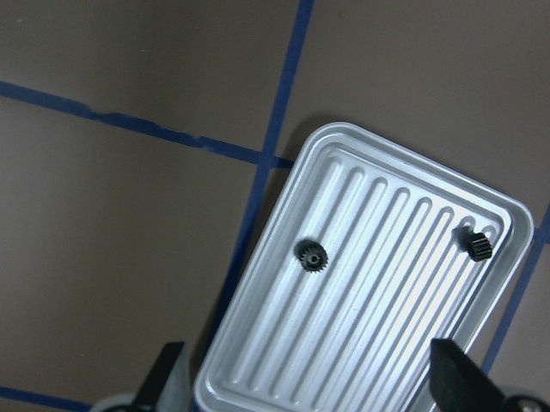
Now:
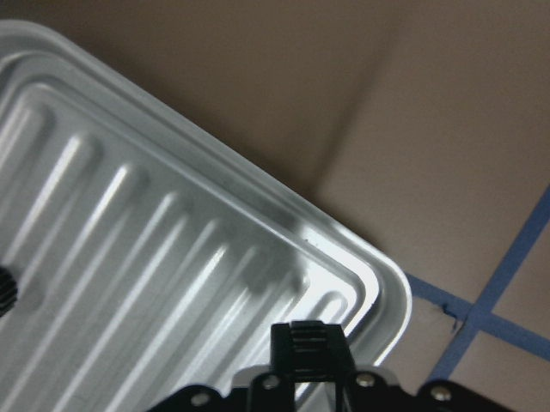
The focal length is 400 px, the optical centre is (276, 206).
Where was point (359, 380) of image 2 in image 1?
on the gripper
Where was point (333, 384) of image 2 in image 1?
on the gripper
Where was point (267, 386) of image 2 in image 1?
on the gripper
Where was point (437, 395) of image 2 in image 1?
on the gripper
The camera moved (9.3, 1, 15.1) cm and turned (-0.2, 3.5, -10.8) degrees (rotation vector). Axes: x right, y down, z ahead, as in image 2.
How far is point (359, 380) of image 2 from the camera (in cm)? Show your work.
Same point in image 1: it moves with the camera, so can't triangulate
Depth by eye ≈ 11.1 cm
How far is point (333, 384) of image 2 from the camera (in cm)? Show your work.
Same point in image 1: it moves with the camera, so can't triangulate
Depth by eye ≈ 12.2 cm
